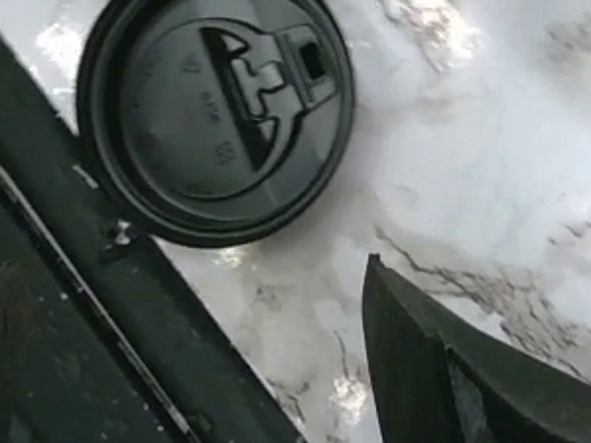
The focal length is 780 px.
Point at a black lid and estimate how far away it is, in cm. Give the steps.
Pixel: (215, 77)
Edges: (92, 159), (340, 35)
Size in the image = sqrt((340 - 92)**2 + (159 - 35)**2) = 277 px
True size ~ 9.0 cm
Depth = focal length * true size / size in the image = 780 * 9.0 / 277 = 25.3 cm
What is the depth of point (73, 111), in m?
0.270
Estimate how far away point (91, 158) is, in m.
0.256
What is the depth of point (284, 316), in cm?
25.2
